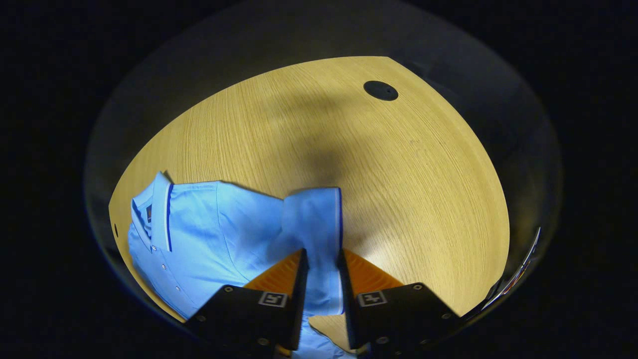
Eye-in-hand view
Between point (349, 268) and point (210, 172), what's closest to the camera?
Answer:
point (349, 268)
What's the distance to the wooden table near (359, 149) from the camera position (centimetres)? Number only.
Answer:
15.6
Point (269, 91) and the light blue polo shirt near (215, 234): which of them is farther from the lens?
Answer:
point (269, 91)
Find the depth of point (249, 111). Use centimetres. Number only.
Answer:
17.5
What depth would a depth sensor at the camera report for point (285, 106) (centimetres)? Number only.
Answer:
17.4
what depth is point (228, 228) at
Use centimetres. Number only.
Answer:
13.9
